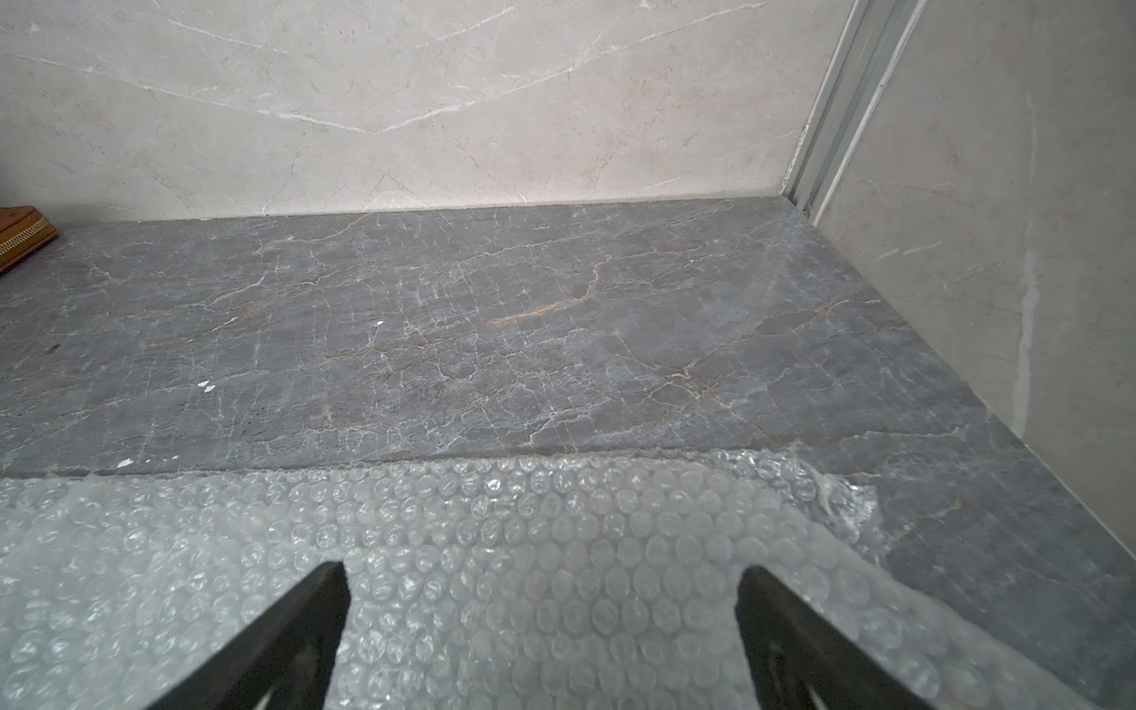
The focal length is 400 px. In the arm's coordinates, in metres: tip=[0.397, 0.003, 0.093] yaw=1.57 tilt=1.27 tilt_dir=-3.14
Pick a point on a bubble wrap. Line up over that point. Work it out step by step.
Bubble wrap: pixel (493, 510)
Going straight down, the gripper lands at: (555, 663)
Error right in the image ≈ -0.030 m
Error up in the image ≈ 0.056 m
Image right, in the arm's axes = (cos(yaw), sin(yaw)) = (cos(1.57), sin(1.57)) = (0.001, 1.000)
Image up, in the arm's axes = (-sin(yaw), cos(yaw)) = (-1.000, 0.001)
Move = error right · image right + error up · image up = -0.030 · (0.001, 1.000) + 0.056 · (-1.000, 0.001) = (-0.056, -0.030) m
Goal = tip + move = (0.397, 0.003) + (-0.056, -0.030) = (0.341, -0.027) m
Distance to move = √((-0.056)² + (-0.030)²) = 0.064 m
Lined up before moving (within 0.02 m)? 0.064 ≥ 0.02, so no
